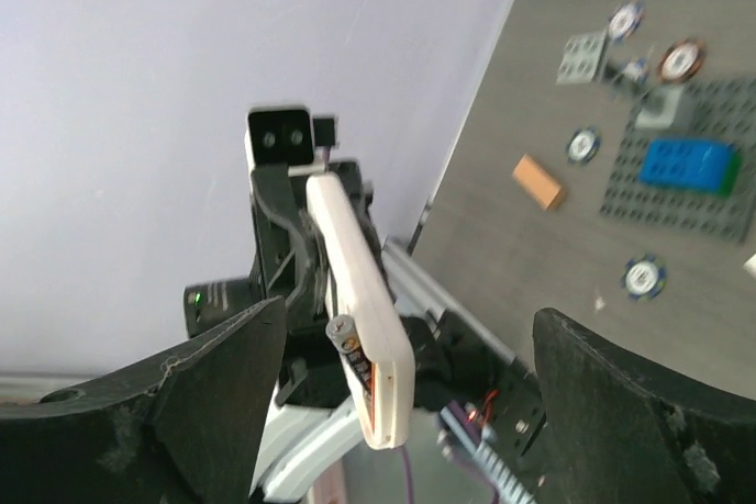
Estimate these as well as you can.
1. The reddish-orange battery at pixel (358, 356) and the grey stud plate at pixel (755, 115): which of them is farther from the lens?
Probably the grey stud plate.
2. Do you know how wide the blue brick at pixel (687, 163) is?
Around 0.038 metres across.
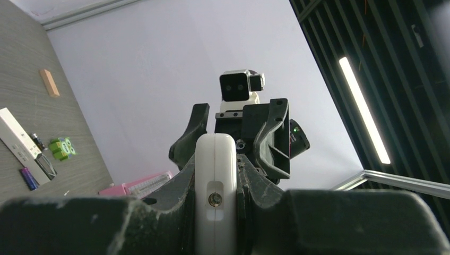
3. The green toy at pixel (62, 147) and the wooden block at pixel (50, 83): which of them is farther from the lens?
Probably the wooden block.
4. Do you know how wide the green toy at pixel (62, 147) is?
Around 0.051 metres across.
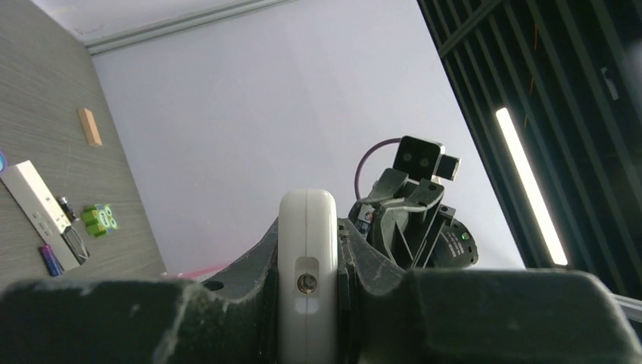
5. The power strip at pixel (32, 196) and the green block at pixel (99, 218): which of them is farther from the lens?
Probably the green block.
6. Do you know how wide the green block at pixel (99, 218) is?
Around 0.051 metres across.
